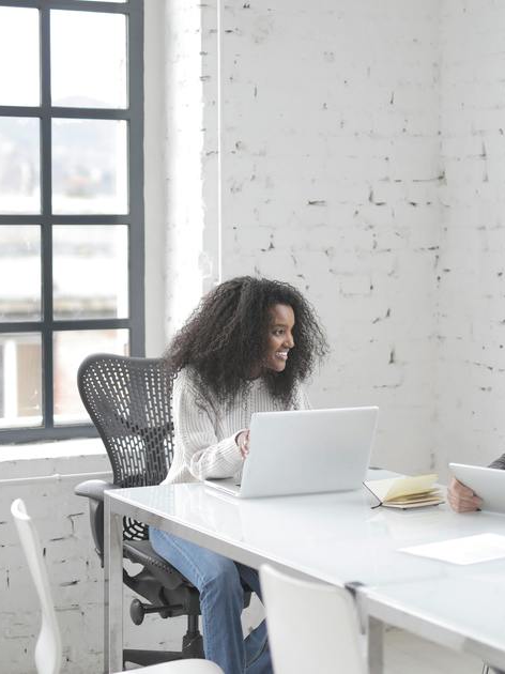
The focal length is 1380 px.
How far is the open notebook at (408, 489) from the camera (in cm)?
331.8
